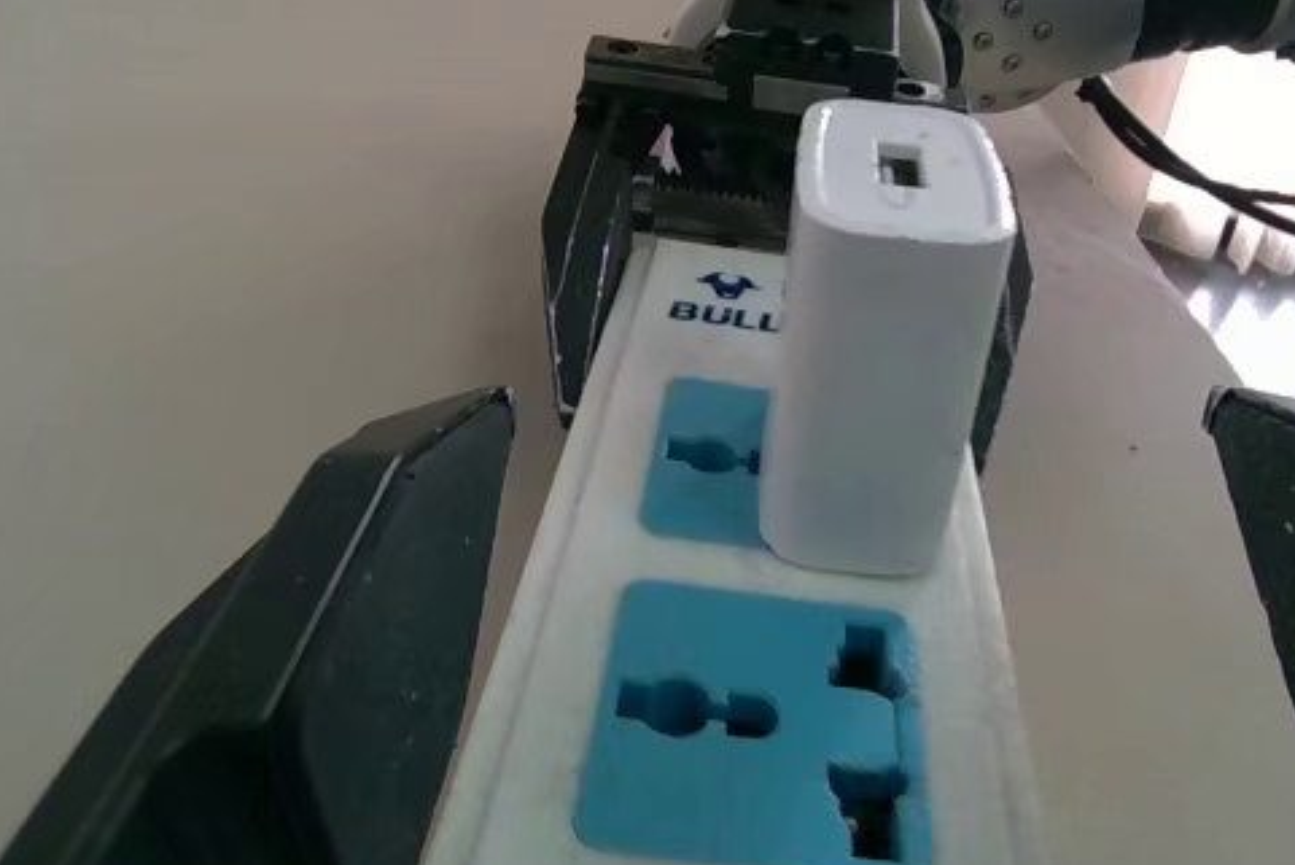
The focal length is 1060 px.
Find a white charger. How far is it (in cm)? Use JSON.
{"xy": [905, 214], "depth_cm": 10.5}
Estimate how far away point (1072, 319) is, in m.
0.28
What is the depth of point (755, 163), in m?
0.23
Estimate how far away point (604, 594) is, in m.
0.12
